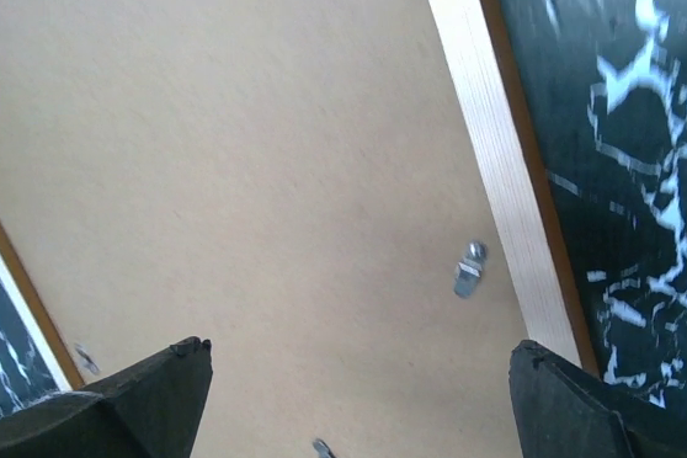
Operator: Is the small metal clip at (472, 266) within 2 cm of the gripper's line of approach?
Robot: nope
